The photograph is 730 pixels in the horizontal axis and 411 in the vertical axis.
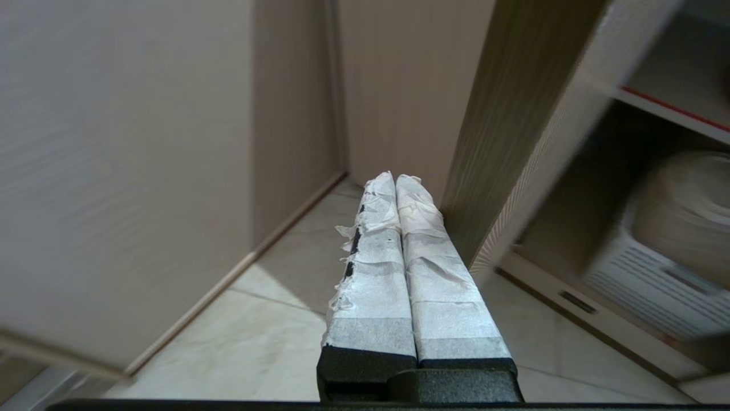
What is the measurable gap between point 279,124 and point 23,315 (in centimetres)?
49.2

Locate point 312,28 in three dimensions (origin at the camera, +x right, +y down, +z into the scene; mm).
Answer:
(-96, -322, 649)

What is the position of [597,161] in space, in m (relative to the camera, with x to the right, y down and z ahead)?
(0.594, -0.125, 0.942)

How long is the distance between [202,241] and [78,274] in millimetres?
212

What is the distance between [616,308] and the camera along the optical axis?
732 millimetres

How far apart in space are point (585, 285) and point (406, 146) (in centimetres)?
47.2

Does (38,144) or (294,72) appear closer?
(38,144)

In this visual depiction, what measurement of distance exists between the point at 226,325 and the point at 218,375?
0.106 m

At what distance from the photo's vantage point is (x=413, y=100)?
61.8cm

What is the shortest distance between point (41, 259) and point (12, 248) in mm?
41

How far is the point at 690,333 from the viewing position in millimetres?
710

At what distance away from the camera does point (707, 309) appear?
65.1 centimetres

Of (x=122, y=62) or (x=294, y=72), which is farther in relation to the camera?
(x=294, y=72)

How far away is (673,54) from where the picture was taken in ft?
1.782

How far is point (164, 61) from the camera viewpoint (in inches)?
18.68

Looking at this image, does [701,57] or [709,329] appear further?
[709,329]

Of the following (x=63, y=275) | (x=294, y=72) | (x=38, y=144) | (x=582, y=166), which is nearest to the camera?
(x=38, y=144)

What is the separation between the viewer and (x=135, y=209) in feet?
1.854

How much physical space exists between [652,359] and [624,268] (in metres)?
0.211

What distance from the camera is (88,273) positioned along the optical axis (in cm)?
56.2

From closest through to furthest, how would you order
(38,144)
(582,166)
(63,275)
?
(38,144) < (63,275) < (582,166)

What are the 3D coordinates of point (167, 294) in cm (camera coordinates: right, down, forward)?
(-39.8, 16.7, 73.1)

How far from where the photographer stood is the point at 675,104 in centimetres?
49.0
